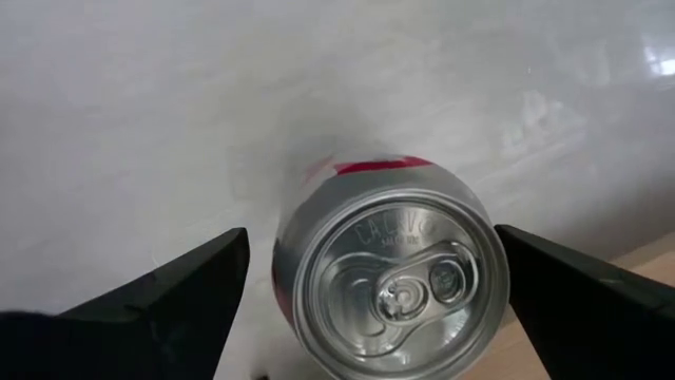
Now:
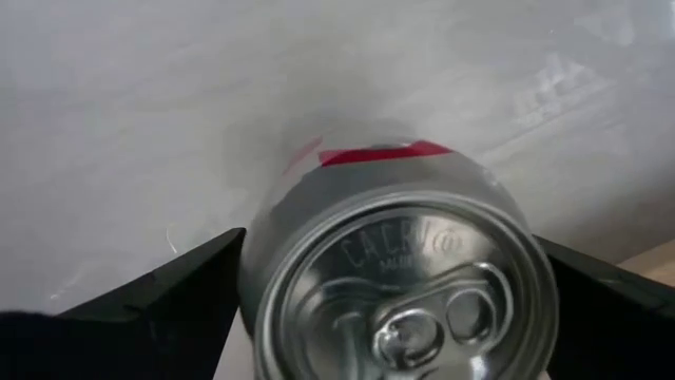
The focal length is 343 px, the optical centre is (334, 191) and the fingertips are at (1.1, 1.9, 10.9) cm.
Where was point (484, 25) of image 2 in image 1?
[472, 68]
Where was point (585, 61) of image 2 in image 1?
[565, 100]
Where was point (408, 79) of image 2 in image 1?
[399, 112]
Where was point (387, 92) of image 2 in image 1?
[381, 122]
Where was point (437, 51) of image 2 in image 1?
[427, 88]
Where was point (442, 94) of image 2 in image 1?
[431, 125]
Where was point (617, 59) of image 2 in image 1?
[594, 100]
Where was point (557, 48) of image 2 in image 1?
[538, 87]
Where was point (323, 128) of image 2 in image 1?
[323, 150]
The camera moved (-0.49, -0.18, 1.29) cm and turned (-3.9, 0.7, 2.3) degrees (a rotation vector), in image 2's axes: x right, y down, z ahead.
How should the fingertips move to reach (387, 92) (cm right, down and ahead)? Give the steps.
Match in image 1: (381, 122)
Lens distortion: small
Corrected for the turn = (381, 122) rotated by (3.9, -0.7, -2.3) degrees = (374, 96)
Parallax in x = 374 − 387 = -13 px
Pixels from centre = 374 − 334 = 40 px
Depth = (focal length × move right − pixels from centre × move ahead) / parallax = (343 × (-0.49) − 40 × 1.29) / (-13) = (-168.07 − 51.6) / (-13) = -219.67 / (-13) = 16.9 cm
Right of the camera = (x − centre x) × depth / focal length = (387 − 334) × 16.9 / 343 = 2.6 cm
Down from the camera = (y − centre y) × depth / focal length = (92 − 191) × 16.9 / 343 = -4.9 cm
Offset = (right, down, depth) − fingertips = (2.6, -4.9, 16.9) − (1.1, 1.9, 10.9) = (1.5, -6.8, 6.0) cm
Is that point where the fingertips would close? no
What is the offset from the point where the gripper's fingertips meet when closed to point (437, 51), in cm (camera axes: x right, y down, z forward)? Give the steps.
Match in image 1: (427, 88)
Lens distortion: small
Corrected for the turn = (427, 88) rotated by (3.9, -0.7, -2.3) degrees = (420, 59)
Parallax in x = 420 − 437 = -17 px
Pixels from centre = 420 − 334 = 86 px
Depth = (focal length × move right − pixels from centre × move ahead) / parallax = (343 × (-0.49) − 86 × 1.29) / (-17) = (-168.07 − 110.94) / (-17) = -279.01 / (-17) = 16.4 cm
Right of the camera = (x − centre x) × depth / focal length = (437 − 334) × 16.4 / 343 = 4.9 cm
Down from the camera = (y − centre y) × depth / focal length = (51 − 191) × 16.4 / 343 = -6.7 cm
Offset = (right, down, depth) − fingertips = (4.9, -6.7, 16.4) − (1.1, 1.9, 10.9) = (3.8, -8.6, 5.5) cm
Is that point where the fingertips would close? no
